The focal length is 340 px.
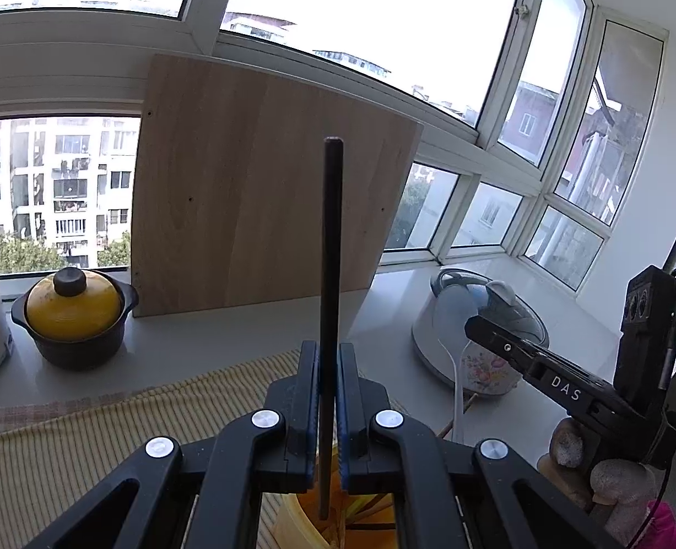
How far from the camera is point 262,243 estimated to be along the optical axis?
1.910 feet

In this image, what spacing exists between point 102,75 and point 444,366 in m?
0.707

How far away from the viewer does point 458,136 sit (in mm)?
899

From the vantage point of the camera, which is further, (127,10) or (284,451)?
(127,10)

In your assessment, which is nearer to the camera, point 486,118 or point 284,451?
point 284,451

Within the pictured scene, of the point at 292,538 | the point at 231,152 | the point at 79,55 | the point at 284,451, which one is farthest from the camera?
the point at 231,152

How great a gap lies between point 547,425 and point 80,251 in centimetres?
98.3

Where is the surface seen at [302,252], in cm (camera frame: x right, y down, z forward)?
(-6.7, -4.2, 64.9)

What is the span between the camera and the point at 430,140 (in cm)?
75.7

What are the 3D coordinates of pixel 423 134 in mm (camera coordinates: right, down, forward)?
(202, -325, 729)

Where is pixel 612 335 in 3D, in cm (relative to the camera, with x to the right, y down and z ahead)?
(129.8, 29.4, 119.6)

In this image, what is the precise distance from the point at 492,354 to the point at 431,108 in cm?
61.9

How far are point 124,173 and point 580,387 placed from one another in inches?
24.24

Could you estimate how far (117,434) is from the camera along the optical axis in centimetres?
31.0

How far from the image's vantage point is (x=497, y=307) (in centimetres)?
58.5

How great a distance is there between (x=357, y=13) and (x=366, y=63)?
11.7cm

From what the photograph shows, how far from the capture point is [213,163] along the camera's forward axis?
45.4 centimetres

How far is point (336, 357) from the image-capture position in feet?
0.353

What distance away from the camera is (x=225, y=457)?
64 millimetres

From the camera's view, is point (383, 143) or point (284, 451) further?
point (383, 143)

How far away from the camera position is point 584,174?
1.326 meters

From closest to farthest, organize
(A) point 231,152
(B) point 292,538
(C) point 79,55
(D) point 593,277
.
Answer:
(B) point 292,538 < (C) point 79,55 < (A) point 231,152 < (D) point 593,277

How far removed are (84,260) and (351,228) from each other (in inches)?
21.00
